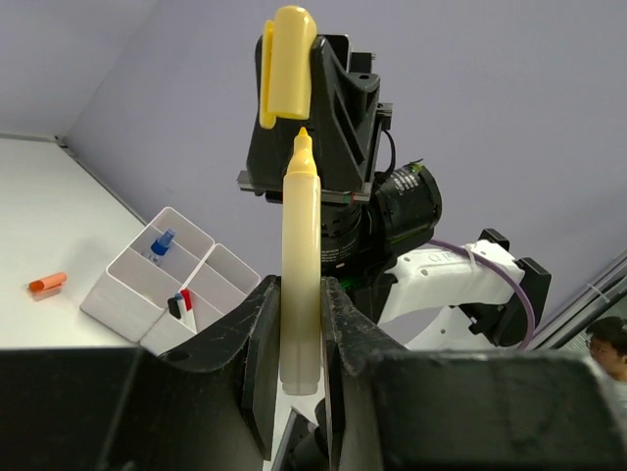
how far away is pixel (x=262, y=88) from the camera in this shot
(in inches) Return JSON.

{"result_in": 5.8}

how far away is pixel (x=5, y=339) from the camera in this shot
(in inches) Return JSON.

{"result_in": 15.9}

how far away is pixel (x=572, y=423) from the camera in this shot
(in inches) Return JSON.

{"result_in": 1.2}

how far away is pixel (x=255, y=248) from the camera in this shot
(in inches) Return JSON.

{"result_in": 32.7}

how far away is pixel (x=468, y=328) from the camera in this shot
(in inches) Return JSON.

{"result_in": 18.5}

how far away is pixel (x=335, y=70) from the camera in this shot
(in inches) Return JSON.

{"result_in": 7.1}

